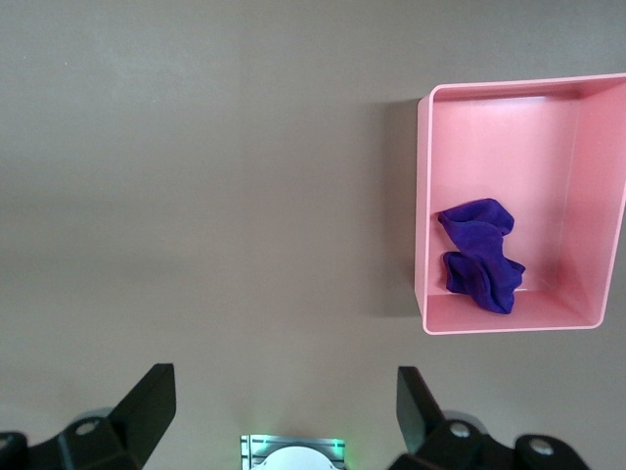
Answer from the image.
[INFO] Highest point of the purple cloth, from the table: 7.2 centimetres
